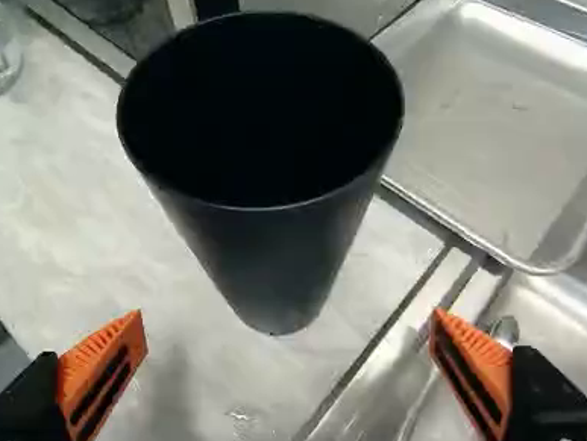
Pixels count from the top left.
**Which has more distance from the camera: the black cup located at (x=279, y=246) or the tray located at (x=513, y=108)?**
Probably the tray.

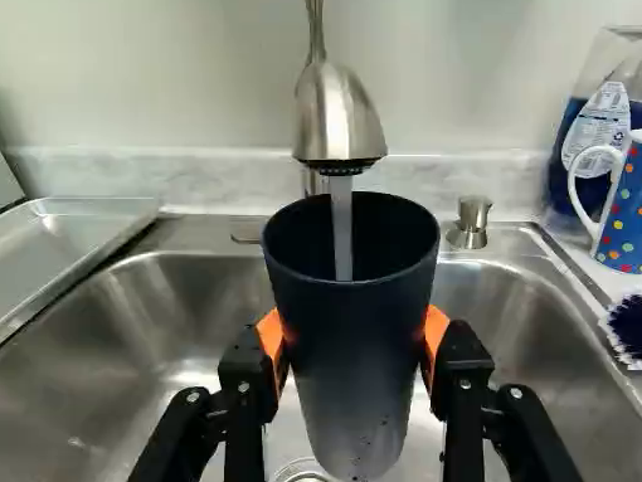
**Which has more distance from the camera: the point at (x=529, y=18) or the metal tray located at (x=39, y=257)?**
Probably the metal tray located at (x=39, y=257).

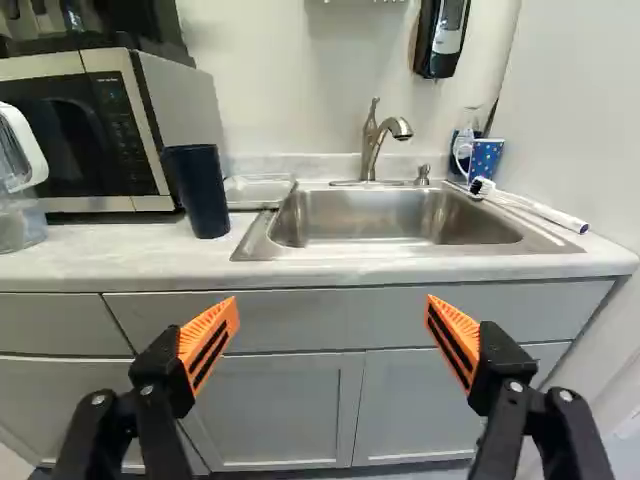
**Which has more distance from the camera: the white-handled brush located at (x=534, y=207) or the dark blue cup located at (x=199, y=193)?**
Probably the white-handled brush.

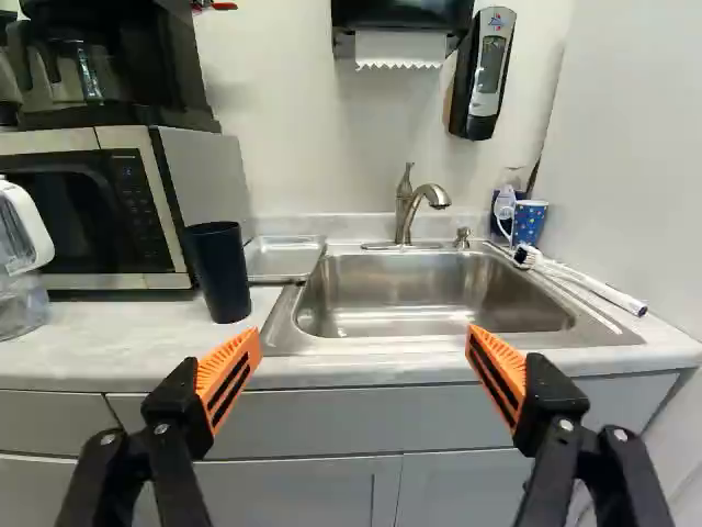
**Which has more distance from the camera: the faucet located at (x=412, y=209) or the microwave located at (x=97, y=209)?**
Probably the faucet.

